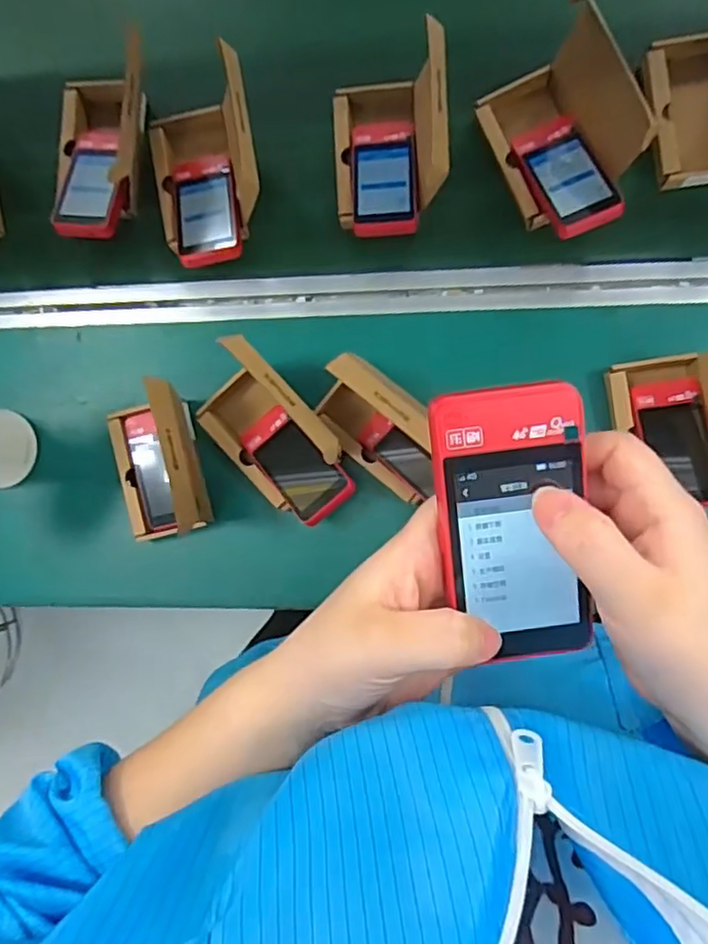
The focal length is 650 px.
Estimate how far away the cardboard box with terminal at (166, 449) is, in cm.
63.1
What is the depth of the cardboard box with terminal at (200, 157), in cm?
65.6
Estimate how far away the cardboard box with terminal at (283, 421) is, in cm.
62.3
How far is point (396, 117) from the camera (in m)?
0.580
